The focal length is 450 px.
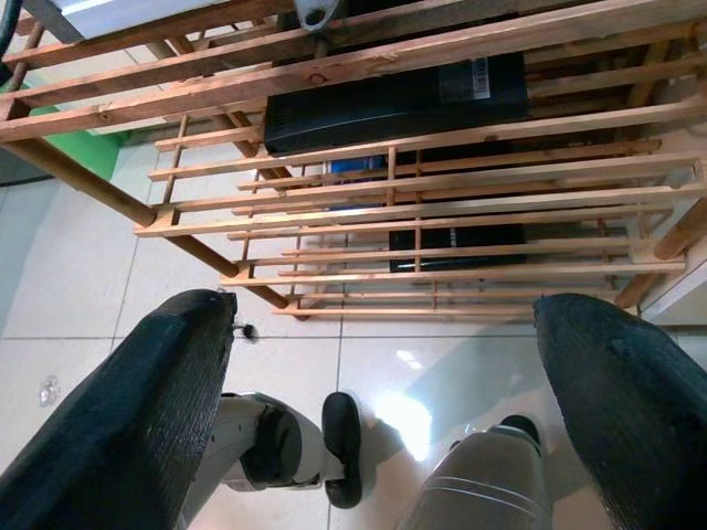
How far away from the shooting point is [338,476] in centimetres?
67.3

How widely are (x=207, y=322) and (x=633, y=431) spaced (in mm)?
73

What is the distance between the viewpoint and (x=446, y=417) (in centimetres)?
72.3

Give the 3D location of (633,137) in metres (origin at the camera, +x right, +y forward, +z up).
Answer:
(0.342, 0.543, 0.154)

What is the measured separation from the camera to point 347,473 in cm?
69.2

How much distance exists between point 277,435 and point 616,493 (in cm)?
39.7

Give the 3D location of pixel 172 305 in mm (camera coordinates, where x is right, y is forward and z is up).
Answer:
(-33, 81, -8)

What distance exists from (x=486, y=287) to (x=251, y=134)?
1.561ft

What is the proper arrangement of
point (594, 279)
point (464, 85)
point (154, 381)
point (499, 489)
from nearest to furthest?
point (154, 381) < point (499, 489) < point (464, 85) < point (594, 279)

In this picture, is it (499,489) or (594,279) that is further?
(594,279)

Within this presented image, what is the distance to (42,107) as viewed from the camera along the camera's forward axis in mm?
350

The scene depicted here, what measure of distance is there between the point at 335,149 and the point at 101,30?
0.216m

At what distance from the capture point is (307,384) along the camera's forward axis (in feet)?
2.654

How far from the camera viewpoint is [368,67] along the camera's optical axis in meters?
0.245

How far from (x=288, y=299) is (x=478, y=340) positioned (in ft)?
1.087

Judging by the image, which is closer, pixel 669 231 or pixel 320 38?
pixel 320 38

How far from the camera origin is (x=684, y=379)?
0.062 metres

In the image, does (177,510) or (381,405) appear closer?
(177,510)

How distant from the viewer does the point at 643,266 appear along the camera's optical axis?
50.5 cm

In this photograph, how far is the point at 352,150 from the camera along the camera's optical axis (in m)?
0.439

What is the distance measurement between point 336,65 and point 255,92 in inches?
2.26

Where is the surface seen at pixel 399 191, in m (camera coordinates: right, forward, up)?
(0.042, 0.421, 0.067)

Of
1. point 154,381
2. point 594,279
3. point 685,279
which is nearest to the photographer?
point 154,381
